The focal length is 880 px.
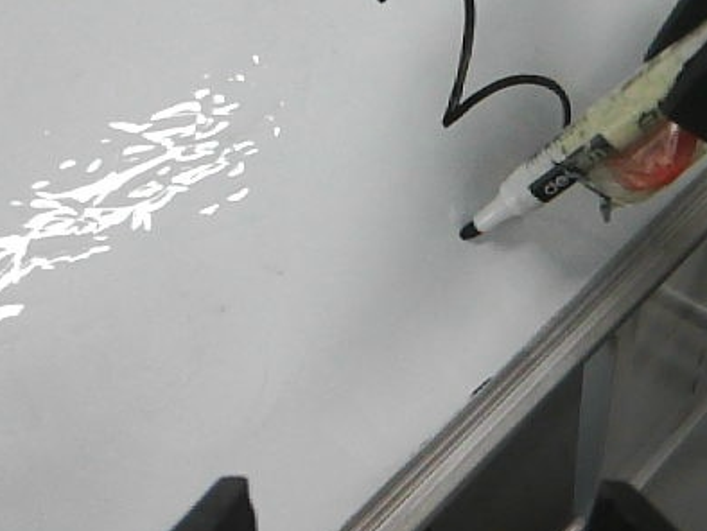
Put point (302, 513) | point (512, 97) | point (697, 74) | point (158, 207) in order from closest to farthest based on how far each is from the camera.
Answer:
1. point (697, 74)
2. point (158, 207)
3. point (302, 513)
4. point (512, 97)

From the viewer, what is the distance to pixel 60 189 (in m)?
0.23

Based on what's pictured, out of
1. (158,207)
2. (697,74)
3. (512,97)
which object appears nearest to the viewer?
(697,74)

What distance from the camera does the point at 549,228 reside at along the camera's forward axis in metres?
0.30

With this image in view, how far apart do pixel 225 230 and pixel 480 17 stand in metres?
0.11

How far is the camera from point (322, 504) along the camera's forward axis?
26.7 cm

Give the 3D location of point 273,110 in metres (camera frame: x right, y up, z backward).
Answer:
(-0.022, 0.044, -0.255)

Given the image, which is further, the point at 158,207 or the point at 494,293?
the point at 494,293

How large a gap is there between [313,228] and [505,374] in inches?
3.40

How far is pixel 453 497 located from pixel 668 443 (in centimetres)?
48.6

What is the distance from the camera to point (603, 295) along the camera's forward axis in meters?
0.31

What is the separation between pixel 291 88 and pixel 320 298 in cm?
6.1

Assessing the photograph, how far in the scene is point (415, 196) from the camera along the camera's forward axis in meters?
0.28

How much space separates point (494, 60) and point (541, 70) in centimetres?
2.0

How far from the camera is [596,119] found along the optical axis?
243 mm

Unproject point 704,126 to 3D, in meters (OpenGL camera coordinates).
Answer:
(0.092, 0.037, -0.228)

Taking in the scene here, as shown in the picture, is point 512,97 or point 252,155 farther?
point 512,97

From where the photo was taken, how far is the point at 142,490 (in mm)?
241

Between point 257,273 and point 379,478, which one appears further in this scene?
point 379,478

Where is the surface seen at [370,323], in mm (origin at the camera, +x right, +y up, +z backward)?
(5, -18, -272)

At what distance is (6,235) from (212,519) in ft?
0.49

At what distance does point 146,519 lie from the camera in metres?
0.24

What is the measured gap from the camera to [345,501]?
27.1 centimetres
